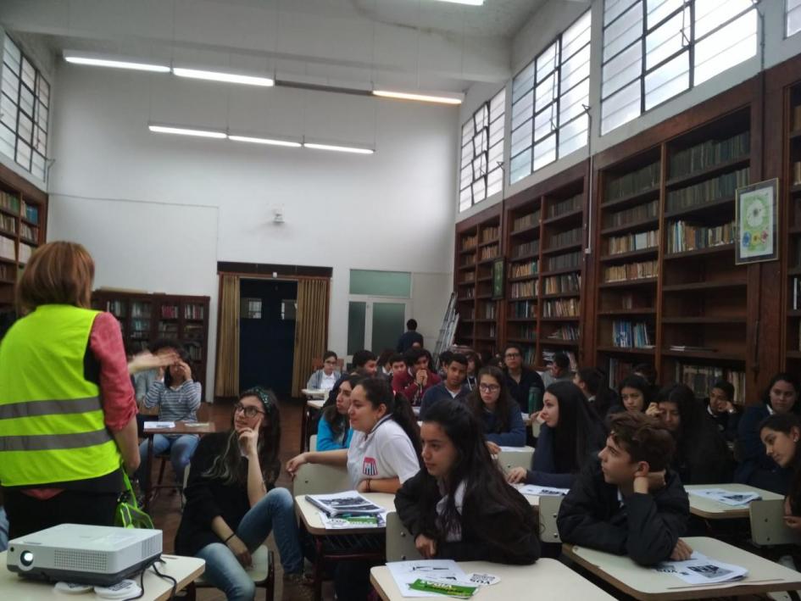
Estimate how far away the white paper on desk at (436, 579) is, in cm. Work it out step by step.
Edges: (394, 581), (475, 583)
Physical size ≈ 24.4 cm
Size in pixels = sqrt((475 - 394)^2 + (583 - 581)^2) = 81 px
Focal length ≈ 630 px
Depth = focal length * physical size / size in pixels = 630 * 24.4 / 81 = 189.8 cm
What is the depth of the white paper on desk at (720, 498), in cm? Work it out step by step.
Edges: (688, 492), (762, 499)
Physical size ≈ 36.6 cm
Size in pixels = sqrt((762 - 688)^2 + (499 - 492)^2) = 74 px
Depth = focal length * physical size / size in pixels = 630 * 36.6 / 74 = 311.6 cm
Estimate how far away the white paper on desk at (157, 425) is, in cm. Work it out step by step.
Edges: (143, 425), (175, 425)
Physical size ≈ 22.9 cm
Size in pixels = 175 - 143 = 32 px
Depth = focal length * physical size / size in pixels = 630 * 22.9 / 32 = 450.8 cm
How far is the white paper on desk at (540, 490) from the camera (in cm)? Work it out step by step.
Edges: (517, 488), (567, 493)
Physical size ≈ 24.4 cm
Size in pixels = sqrt((567 - 517)^2 + (493 - 488)^2) = 50 px
Depth = focal length * physical size / size in pixels = 630 * 24.4 / 50 = 307.4 cm
